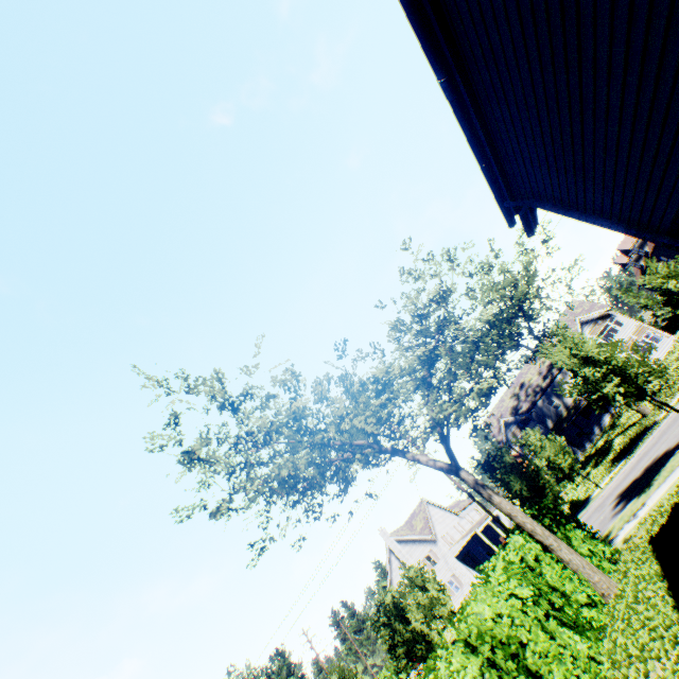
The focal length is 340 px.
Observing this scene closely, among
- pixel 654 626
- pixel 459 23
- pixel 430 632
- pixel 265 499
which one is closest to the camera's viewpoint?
pixel 459 23

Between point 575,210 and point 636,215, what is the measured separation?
120 cm

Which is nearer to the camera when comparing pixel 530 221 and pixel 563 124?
pixel 563 124

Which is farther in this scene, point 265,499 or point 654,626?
point 265,499

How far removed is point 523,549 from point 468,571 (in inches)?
1572

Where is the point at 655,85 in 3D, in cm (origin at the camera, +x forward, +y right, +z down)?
(394, 366, -295)

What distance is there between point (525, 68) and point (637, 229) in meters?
4.31

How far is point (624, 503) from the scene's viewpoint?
17906 millimetres

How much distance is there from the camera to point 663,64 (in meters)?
3.67

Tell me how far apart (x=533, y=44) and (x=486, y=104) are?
162 cm

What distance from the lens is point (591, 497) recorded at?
26.3 metres

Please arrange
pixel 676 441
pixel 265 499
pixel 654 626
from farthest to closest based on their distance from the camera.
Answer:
pixel 676 441 > pixel 265 499 > pixel 654 626

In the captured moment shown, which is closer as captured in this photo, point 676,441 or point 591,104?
point 591,104

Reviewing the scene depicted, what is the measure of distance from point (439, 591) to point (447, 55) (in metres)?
37.7

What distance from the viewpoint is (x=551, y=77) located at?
4.63 m

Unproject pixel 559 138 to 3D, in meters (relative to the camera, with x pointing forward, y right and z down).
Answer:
(5.68, 3.68, -3.36)

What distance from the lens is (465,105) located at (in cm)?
576

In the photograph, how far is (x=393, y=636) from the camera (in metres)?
20.8

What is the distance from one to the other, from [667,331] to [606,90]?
6478 centimetres

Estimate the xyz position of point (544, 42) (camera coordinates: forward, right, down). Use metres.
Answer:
(4.20, 2.54, -3.67)

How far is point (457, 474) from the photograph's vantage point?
489 inches

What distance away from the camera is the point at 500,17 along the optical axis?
4.20m

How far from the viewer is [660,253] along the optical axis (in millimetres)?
39062
